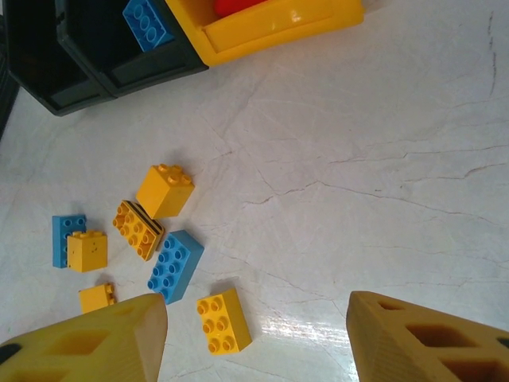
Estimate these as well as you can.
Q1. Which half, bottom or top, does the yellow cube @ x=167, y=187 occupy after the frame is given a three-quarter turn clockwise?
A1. bottom

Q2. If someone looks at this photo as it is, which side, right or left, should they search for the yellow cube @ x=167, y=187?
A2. left

